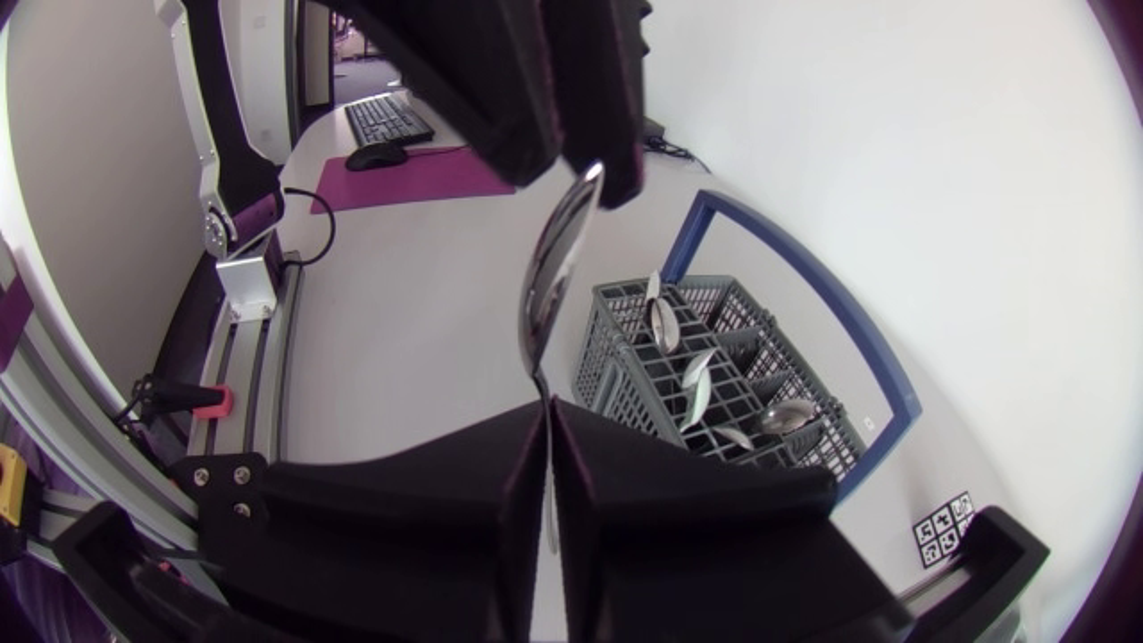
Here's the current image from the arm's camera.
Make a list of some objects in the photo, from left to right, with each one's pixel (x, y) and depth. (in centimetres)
black computer mouse: [370, 156], 67.2 cm
black keyboard: [384, 118], 88.6 cm
purple mat: [436, 174], 69.5 cm
gray plastic cutlery basket: [624, 375], 27.5 cm

